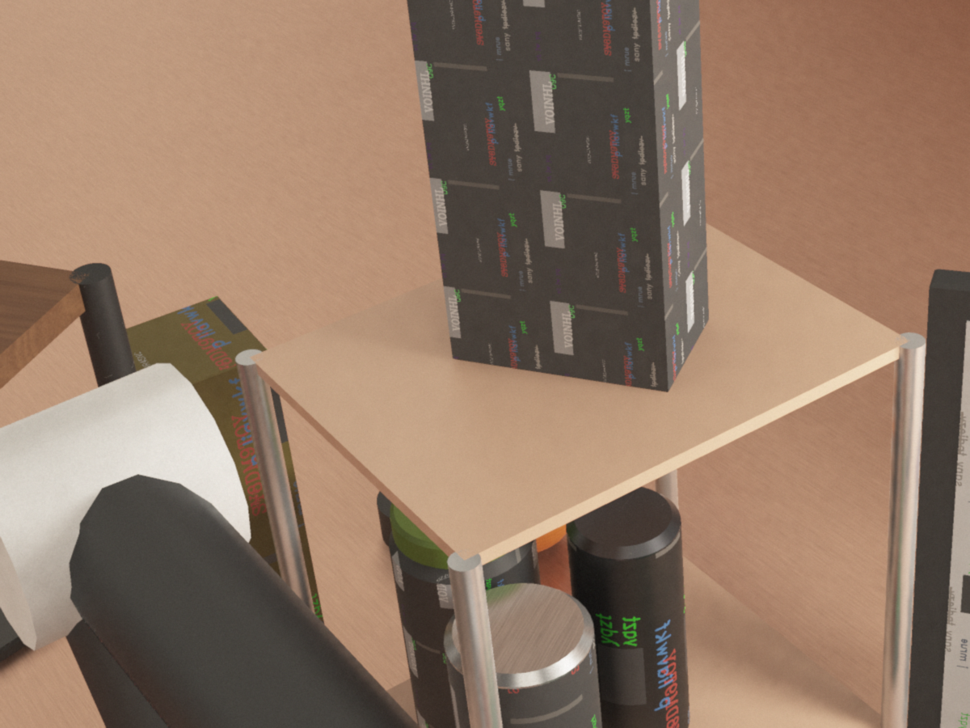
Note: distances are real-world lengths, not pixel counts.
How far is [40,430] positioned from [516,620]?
1.011ft

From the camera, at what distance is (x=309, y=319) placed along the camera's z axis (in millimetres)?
1248

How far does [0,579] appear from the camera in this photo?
52.8 cm

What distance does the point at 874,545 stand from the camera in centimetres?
98.8

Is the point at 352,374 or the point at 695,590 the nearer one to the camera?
the point at 352,374

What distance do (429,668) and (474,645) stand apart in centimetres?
17.7

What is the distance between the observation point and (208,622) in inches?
18.55

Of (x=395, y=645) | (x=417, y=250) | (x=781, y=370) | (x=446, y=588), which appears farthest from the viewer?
(x=417, y=250)

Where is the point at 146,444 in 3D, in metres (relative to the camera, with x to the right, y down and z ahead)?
(-0.099, 0.024, 0.518)

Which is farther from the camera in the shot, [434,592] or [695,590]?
[695,590]

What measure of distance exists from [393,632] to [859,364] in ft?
1.13

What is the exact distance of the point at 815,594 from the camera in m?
0.96

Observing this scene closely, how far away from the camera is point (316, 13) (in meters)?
1.72

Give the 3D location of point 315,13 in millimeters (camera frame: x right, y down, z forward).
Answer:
(-165, -341, 1720)

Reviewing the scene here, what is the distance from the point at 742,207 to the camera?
4.334ft

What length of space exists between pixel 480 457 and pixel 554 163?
0.393 ft

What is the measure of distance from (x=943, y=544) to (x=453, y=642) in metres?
0.35

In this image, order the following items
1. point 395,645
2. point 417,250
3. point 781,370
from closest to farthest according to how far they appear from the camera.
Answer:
point 781,370 < point 395,645 < point 417,250

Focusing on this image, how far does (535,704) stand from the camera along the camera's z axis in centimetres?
75.2

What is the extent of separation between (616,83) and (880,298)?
0.59 m

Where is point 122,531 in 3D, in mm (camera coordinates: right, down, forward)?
(-102, 47, 499)

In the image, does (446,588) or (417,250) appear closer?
(446,588)

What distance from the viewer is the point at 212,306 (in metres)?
0.88
